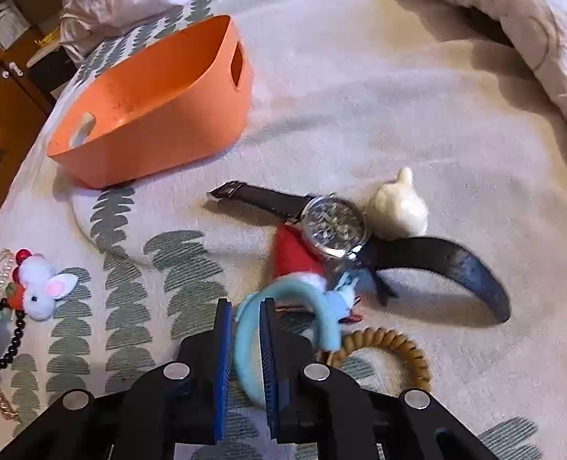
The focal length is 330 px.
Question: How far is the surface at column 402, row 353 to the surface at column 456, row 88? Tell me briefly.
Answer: Close to 200 millimeters.

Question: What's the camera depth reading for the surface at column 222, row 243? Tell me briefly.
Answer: Close to 189 millimeters.

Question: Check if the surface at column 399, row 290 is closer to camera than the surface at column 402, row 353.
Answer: no

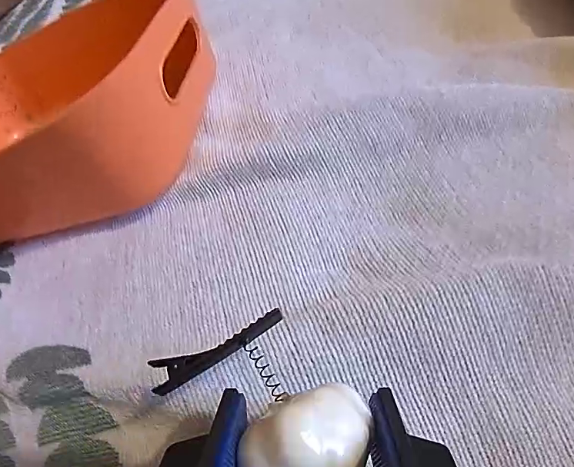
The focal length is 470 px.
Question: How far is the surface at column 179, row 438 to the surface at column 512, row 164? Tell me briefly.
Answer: Close to 164 millimeters.

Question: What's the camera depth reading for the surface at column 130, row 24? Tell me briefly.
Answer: Close to 264 millimeters.

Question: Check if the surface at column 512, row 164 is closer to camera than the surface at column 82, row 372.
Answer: no

